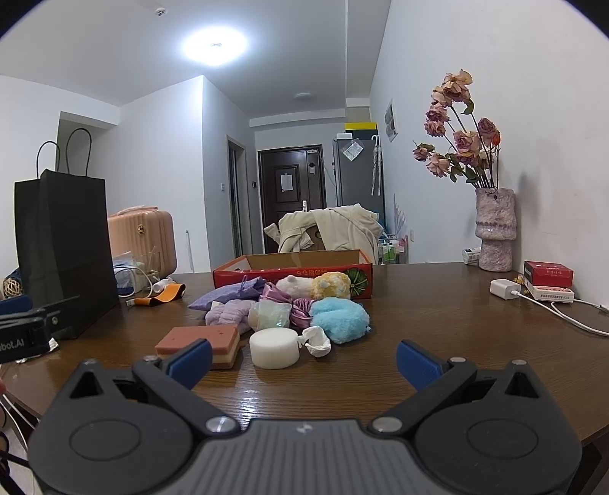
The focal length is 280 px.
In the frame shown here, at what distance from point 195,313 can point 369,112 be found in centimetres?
395.5

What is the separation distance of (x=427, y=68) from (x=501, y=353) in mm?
1492

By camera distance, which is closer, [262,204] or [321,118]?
[321,118]

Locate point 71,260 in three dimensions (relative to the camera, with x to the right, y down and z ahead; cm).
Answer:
(-46.7, -2.9, 41.6)

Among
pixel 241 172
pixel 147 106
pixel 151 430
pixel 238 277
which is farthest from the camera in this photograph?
pixel 241 172

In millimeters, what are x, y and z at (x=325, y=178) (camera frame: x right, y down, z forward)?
(329, -1729, 4848)

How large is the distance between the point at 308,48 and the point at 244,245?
3048 millimetres

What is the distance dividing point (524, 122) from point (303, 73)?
326.6cm

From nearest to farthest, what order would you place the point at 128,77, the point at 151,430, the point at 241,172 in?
the point at 151,430
the point at 128,77
the point at 241,172

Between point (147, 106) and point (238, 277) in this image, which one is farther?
point (147, 106)

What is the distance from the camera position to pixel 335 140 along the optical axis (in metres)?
3.077

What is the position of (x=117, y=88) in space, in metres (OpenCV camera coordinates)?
(-2.294, -2.254, 2.280)

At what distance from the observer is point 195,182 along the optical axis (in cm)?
288.0

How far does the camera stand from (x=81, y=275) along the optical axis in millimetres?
453

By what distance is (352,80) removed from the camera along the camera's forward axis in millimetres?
2877

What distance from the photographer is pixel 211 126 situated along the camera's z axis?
2.996 m

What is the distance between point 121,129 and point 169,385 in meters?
4.165

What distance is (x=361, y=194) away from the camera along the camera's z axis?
10.470 ft

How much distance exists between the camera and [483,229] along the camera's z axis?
68.9 cm

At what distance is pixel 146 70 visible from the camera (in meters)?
2.127

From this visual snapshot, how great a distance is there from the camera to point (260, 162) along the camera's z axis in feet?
16.109

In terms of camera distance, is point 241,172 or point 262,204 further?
point 262,204

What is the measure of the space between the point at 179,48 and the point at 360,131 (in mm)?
2302
